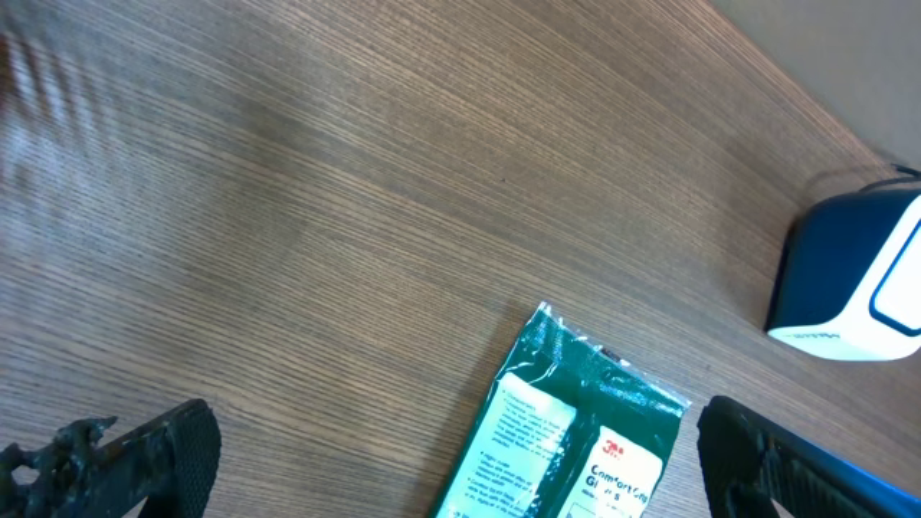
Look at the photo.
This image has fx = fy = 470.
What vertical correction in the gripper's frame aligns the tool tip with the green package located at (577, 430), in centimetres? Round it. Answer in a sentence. In the gripper frame, the vertical correction needed to align with the green package located at (577, 430) is 14 cm down.
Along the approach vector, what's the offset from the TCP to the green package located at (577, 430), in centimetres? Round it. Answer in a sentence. In the gripper's forward direction, the gap from the tips to the green package located at (577, 430) measures 13 cm.
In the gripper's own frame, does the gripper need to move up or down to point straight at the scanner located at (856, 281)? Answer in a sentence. In the gripper's frame, pointing straight at the scanner located at (856, 281) requires the gripper to move down.
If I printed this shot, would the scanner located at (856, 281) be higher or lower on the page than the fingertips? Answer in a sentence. The scanner located at (856, 281) is higher in the shot.
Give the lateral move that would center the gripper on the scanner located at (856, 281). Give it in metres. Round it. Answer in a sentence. The left-right offset of the scanner located at (856, 281) with respect to the end effector is 0.26 m to the right.
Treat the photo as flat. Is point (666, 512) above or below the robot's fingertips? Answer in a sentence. Point (666, 512) appears below the robot's fingertips in the photo.
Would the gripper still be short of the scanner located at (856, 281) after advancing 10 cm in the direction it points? yep
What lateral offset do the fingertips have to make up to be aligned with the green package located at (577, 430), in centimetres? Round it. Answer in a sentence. Relative to the jaws, the side-to-side position of the green package located at (577, 430) is 7 cm to the right.
